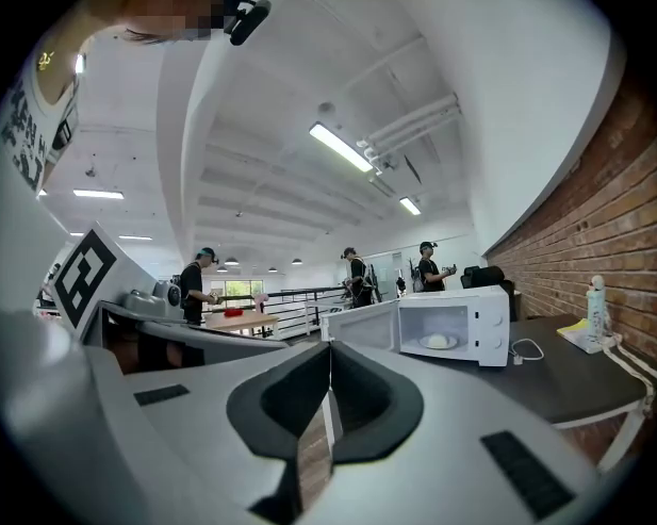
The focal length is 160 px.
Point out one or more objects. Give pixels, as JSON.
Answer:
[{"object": "bottle", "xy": [594, 300]}, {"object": "microwave", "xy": [492, 330]}]

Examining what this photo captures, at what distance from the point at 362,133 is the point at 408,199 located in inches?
79.47

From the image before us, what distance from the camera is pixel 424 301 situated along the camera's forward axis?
572 millimetres

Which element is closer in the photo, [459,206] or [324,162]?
[324,162]

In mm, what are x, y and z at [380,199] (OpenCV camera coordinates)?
(1530, -1851, 4404)

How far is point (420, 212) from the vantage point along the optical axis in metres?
4.006

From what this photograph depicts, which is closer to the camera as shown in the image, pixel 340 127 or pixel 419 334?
pixel 419 334

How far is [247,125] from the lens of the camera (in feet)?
5.644

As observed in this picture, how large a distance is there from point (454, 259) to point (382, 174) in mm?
3353

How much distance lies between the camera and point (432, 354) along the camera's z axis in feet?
1.718

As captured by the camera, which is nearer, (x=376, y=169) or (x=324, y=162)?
(x=376, y=169)

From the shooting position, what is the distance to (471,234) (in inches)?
139.20

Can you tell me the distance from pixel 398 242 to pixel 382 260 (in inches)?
32.95

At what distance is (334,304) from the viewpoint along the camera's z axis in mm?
3069

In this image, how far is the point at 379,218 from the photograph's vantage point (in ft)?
18.266

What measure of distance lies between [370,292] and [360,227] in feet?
12.588

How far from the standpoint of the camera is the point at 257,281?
5396 millimetres

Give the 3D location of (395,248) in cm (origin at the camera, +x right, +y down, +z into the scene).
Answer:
(227.1, -46.9, 516.9)
